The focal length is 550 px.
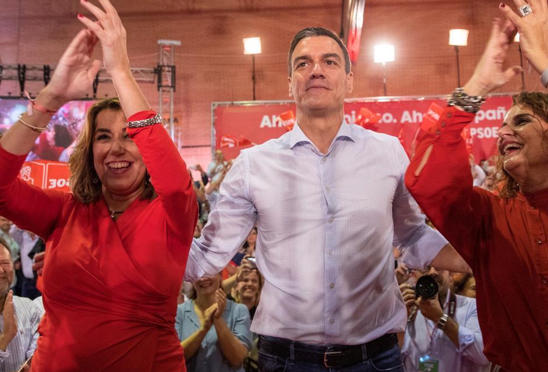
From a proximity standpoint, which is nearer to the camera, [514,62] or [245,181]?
[245,181]

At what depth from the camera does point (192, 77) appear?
11.0 meters

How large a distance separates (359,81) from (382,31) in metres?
1.16

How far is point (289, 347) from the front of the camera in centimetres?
167

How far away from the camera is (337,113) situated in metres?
1.90

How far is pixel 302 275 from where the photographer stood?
1.69m

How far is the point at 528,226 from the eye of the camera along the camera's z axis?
1562 millimetres

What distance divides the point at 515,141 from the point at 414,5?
10179 millimetres

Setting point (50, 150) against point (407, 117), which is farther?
point (50, 150)

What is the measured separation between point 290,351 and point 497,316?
2.04 ft

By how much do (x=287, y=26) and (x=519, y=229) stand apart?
10214 mm

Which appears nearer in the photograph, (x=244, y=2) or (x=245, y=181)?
(x=245, y=181)

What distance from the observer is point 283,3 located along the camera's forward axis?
36.8ft

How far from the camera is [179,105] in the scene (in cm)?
1093

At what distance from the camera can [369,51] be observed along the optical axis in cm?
1088

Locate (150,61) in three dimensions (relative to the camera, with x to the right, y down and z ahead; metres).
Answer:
(-2.49, -2.51, 11.22)

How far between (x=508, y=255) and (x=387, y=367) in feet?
1.62

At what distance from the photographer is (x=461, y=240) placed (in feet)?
5.24

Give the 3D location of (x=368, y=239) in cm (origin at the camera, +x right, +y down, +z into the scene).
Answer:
(30, 17, 169)

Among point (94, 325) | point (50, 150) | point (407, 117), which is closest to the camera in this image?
point (94, 325)

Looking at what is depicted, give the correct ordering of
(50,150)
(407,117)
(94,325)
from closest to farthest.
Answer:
(94,325), (407,117), (50,150)

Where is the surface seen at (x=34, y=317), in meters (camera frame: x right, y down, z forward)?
(-1.49, 0.82, 3.50)

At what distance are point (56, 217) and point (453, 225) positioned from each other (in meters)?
1.17
